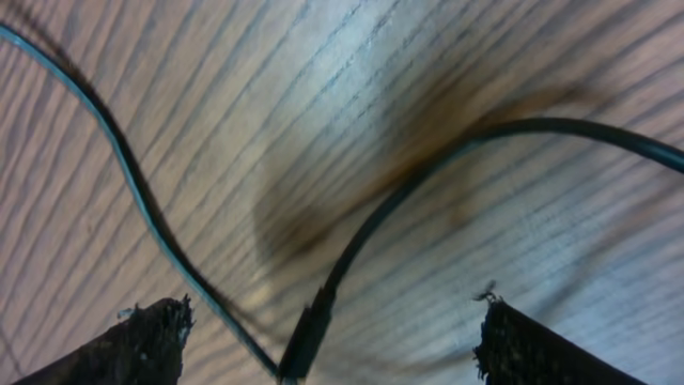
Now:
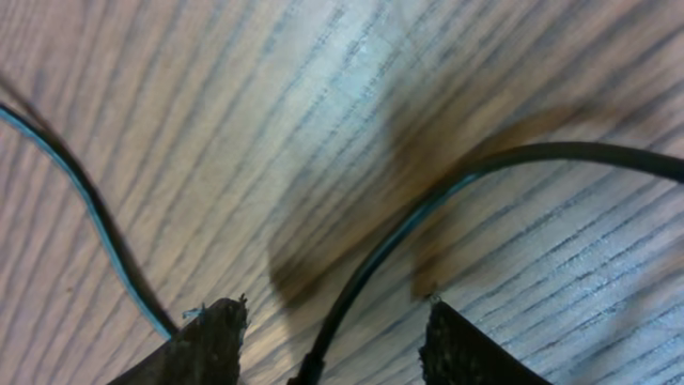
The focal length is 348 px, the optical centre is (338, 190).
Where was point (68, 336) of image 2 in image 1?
[85, 273]
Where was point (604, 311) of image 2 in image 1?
[570, 264]
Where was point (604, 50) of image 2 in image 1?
[596, 42]
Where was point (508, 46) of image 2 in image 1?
[517, 31]
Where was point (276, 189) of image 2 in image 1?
[298, 145]
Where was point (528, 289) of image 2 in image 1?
[511, 243]
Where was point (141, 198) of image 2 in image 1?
[167, 145]
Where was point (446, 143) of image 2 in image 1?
[454, 113]
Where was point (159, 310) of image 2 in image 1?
[179, 251]
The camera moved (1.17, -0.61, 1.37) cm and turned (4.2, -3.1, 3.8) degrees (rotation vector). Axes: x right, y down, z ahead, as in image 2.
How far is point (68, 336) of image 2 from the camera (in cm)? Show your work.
Same point in image 1: (85, 273)
Lens distortion: small
Without the rotation = (85, 273) rotated by (-4.2, 3.1, -3.8) degrees = (114, 313)
Parallax in x = 114 − 68 = 46 px
Pixels from centre = 114 − 338 = -224 px
Depth = (focal length × move right − pixels from centre × move ahead) ÷ parallax = (348 × 1.17 − (-224) × 1.37) ÷ 46 = (407.16 − (-306.88)) ÷ 46 = 714.04 ÷ 46 = 15.5 cm
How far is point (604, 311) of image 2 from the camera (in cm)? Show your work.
Same point in image 1: (570, 264)
Lens distortion: small
Without the rotation = (570, 264) rotated by (-4.2, 3.1, -3.8) degrees = (608, 277)
Parallax in y = 277 − 311 = -34 px
Pixels from centre = 277 − 190 = 87 px
Depth = (focal length × move down − pixels from centre × move ahead) ÷ parallax = (348 × (-0.61) − 87 × 1.37) ÷ (-34) = (-212.28 − 119.19) ÷ (-34) = -331.47 ÷ (-34) = 9.7 cm
